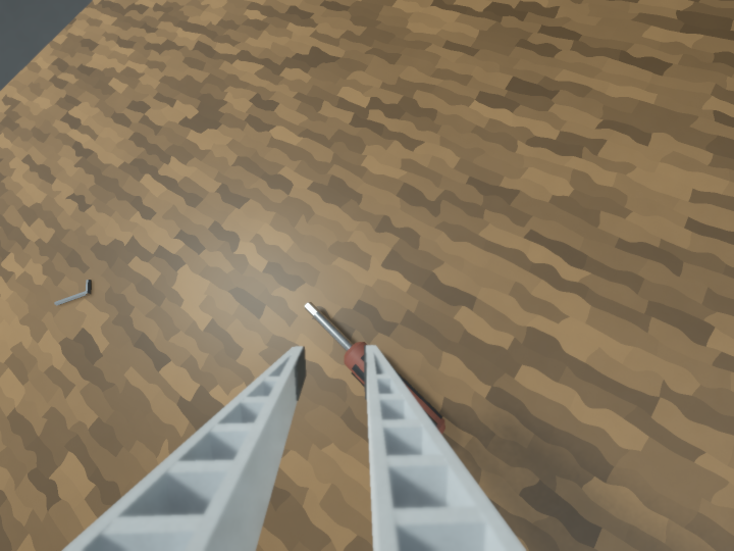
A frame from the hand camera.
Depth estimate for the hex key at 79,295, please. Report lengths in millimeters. 275 mm.
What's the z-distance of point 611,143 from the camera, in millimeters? 227 mm.
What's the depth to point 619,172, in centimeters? 21.9 cm.
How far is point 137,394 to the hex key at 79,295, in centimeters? 11.0 cm.
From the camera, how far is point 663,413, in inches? 6.8 in.
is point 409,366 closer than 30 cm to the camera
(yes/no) Yes.
